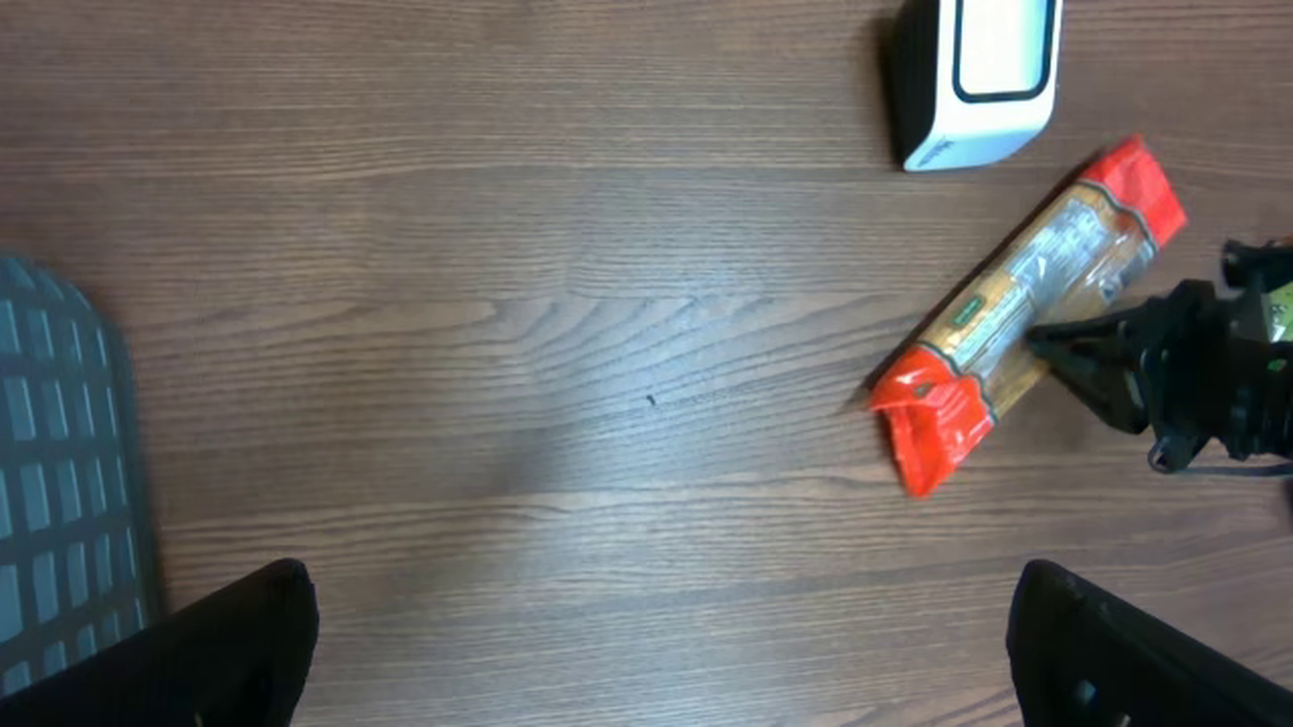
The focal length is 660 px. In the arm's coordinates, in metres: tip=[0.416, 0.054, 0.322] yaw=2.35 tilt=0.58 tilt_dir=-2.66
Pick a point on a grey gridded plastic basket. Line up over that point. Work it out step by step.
Grey gridded plastic basket: pixel (77, 566)
Going straight down, the gripper lands at: (547, 467)
Error right in the picture ≈ -0.206 m
Error up in the picture ≈ -0.038 m
Picture right, in the arm's axes = (cos(yaw), sin(yaw)) = (cos(2.35), sin(2.35)) = (-0.703, 0.711)
Picture up, in the arm's axes = (-sin(yaw), cos(yaw)) = (-0.711, -0.703)
Move = error right · picture right + error up · picture up = -0.206 · (-0.703, 0.711) + (-0.038) · (-0.711, -0.703) = (0.172, -0.120) m
Target = tip + move = (0.416, 0.054) + (0.172, -0.120) = (0.588, -0.066) m
Length of the move = √(0.172² + (-0.120)²) = 0.210 m
Lined up to begin with (within 0.02 m)? 0.210 ≥ 0.02, so no
